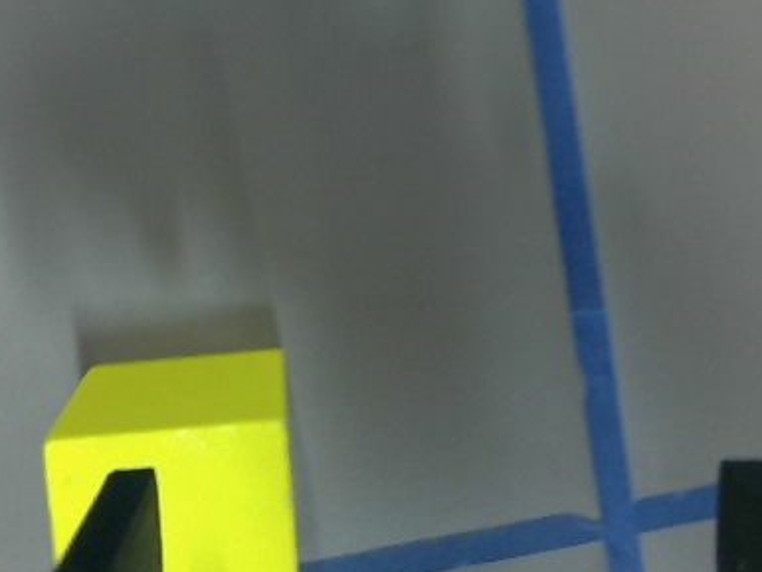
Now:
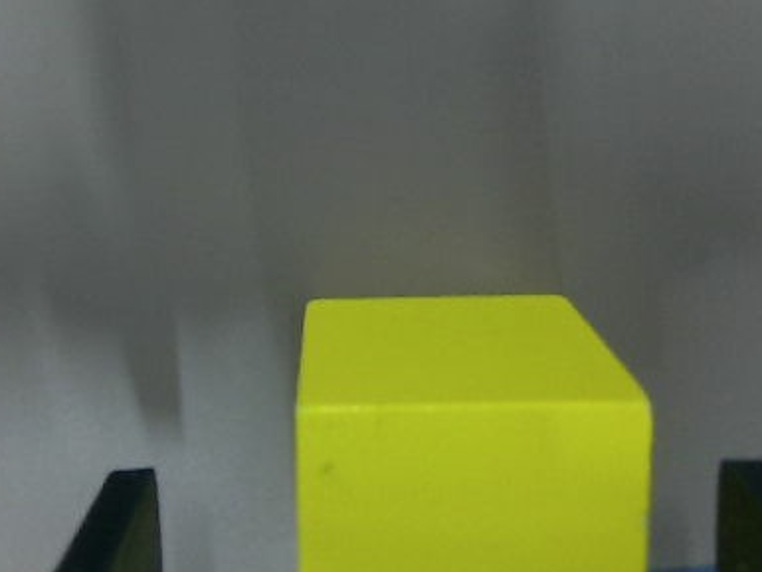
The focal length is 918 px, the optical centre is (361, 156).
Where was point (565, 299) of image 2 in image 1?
[280, 351]
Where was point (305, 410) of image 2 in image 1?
[50, 444]
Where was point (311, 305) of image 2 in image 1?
[90, 371]
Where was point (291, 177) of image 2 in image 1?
[71, 276]
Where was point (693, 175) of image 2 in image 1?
[367, 254]
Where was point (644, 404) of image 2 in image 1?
[276, 423]
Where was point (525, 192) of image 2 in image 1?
[246, 276]
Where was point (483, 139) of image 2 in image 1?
[211, 239]
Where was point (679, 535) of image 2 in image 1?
[387, 522]
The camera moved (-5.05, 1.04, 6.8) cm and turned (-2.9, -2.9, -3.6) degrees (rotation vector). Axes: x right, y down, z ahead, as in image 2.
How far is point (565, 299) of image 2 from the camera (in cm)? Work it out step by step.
Match in image 1: (280, 351)
Lens distortion: small
With the camera's turn undone = (280, 351) rotated by (2.9, 2.9, 3.6) degrees = (317, 298)
Shift in x = 317 - 565 = -248 px
Pixels from centre = 317 - 361 = -44 px
Depth = (focal length × move right - pixels from centre × move ahead) / shift = (918 × (-5.05) - (-44) × 6.8) / (-248) = (-4635.9 - (-299.2)) / (-248) = -4336.7 / (-248) = 17.5 cm
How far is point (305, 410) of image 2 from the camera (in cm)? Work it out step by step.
Match in image 1: (50, 444)
Lens distortion: small
With the camera's turn undone = (50, 444) rotated by (2.9, 2.9, 3.6) degrees = (89, 372)
Shift in x = 89 - 305 = -216 px
Pixels from centre = 89 - 361 = -272 px
Depth = (focal length × move right - pixels from centre × move ahead) / shift = (918 × (-5.05) - (-272) × 6.8) / (-216) = (-4635.9 - (-1849.6)) / (-216) = -2786.3 / (-216) = 12.9 cm
